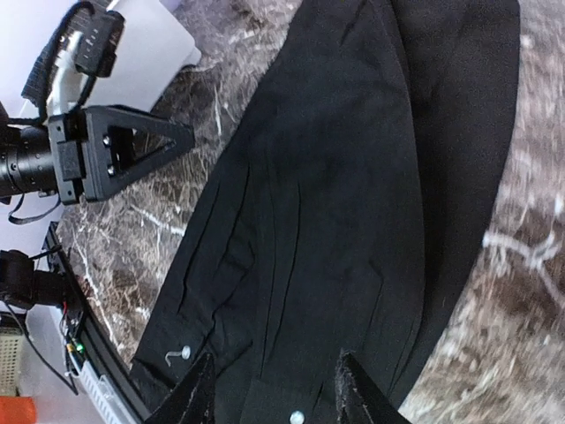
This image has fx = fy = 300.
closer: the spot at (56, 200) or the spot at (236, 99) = spot at (236, 99)
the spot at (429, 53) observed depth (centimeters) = 23.4
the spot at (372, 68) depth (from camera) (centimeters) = 25.1
